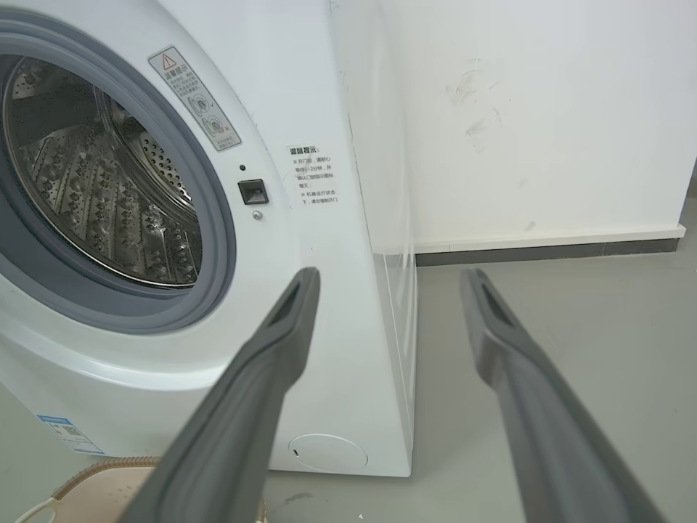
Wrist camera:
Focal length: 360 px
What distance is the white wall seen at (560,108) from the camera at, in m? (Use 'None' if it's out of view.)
0.727 metres

